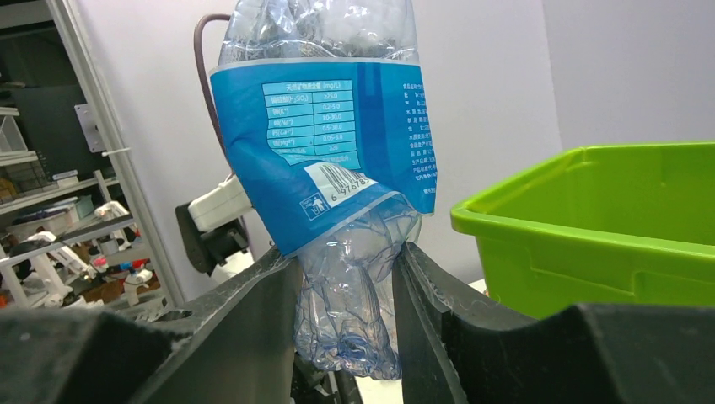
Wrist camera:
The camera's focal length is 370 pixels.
Query: I'd like to know the distance between pixel [682, 354] and the bin seen at [607, 219]. (Unit: centimeters) No need to be exact.
Result: My estimate is 58 cm.
Query: Estimate the camera's range to the bin seen at [607, 219]. (Unit: centimeters) No need to be exact.
Result: About 51 cm from the camera.
Query: For my depth test, please say which of pixel [161, 307] and pixel [274, 151] is the farther object.
Result: Pixel [161, 307] is the more distant one.
Query: Determine whether pixel [134, 287] is positioned at a distance of less than 70 cm from the camera.
Result: no
Query: Given pixel [682, 354] and pixel [404, 298], return the one closer to the camera.
Result: Pixel [682, 354], I think.
Query: Need depth of pixel [61, 227] from the camera. (Unit: centimeters) No need to be exact.
Result: Depth: 265 cm.
Query: Camera distance of pixel [318, 284] (centimeters)? No need to be exact.
Result: About 12 cm.
